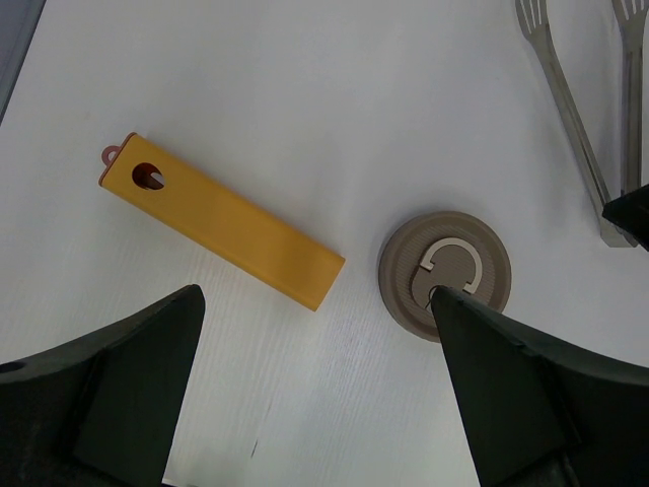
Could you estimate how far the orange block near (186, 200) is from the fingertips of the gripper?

Approximately 20.2 centimeters

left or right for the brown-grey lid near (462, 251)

Right

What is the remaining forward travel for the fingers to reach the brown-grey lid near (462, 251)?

Approximately 13.9 centimeters

